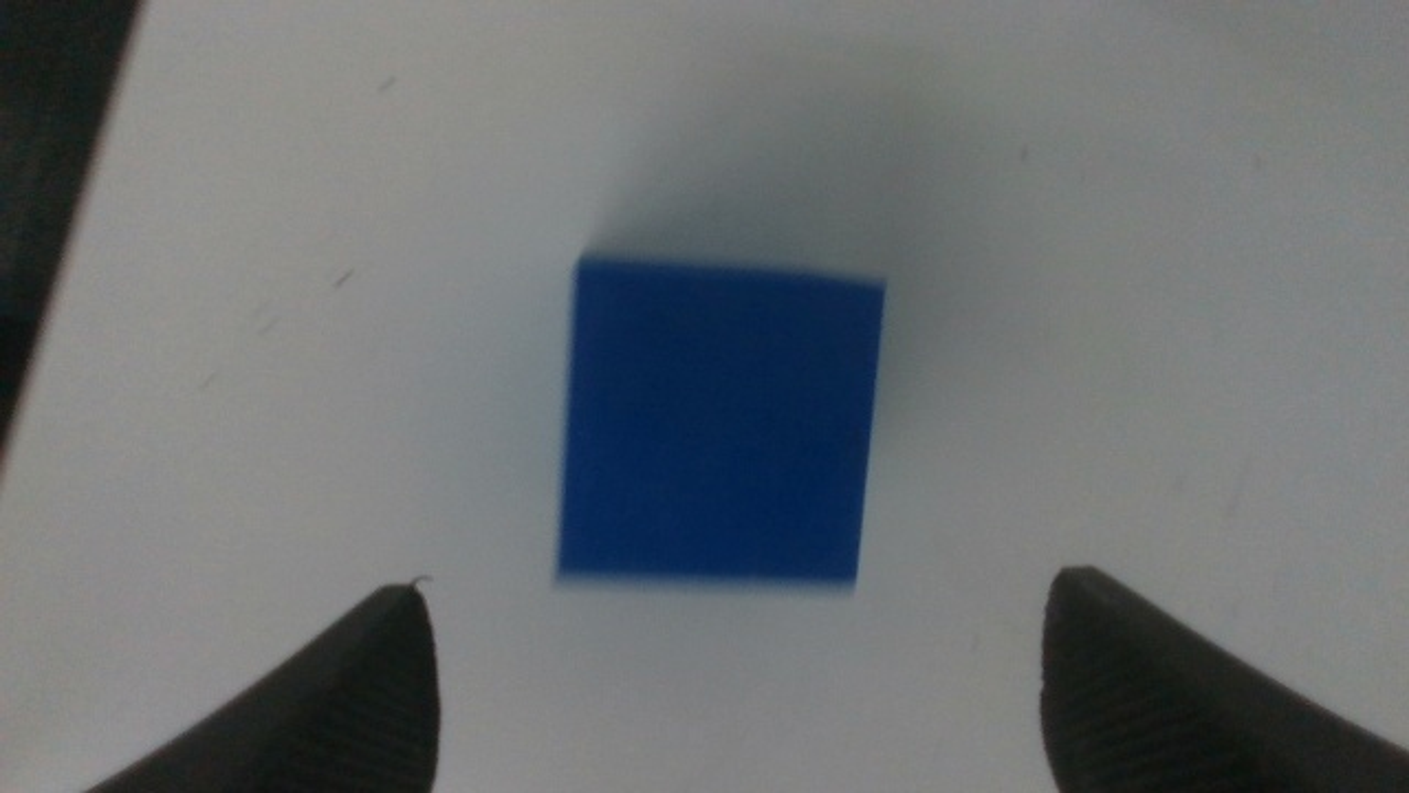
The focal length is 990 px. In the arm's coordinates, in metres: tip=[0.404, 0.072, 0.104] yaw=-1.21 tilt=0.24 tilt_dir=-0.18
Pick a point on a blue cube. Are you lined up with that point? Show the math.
Blue cube: at (721, 424)
Spot straight below the gripper: (703, 535)
Gap right in the image ≈ 0.004 m
Gap up in the image ≈ 0.018 m
Image right, in the arm's axes = (cos(yaw), sin(yaw)) = (cos(-1.21), sin(-1.21)) = (0.353, -0.936)
Image up, in the arm's axes = (-sin(yaw), cos(yaw)) = (0.936, 0.353)
Move = gap right · image right + gap up · image up = 0.004 · (0.353, -0.936) + 0.018 · (0.936, 0.353) = (0.018, 0.003) m
Target = tip + move = (0.404, 0.072) + (0.018, 0.003) = (0.422, 0.075) m
Length of the move = √(0.018² + 0.003²) = 0.018 m
Lined up (within 0.02 m)? 0.018 < 0.02, so yes
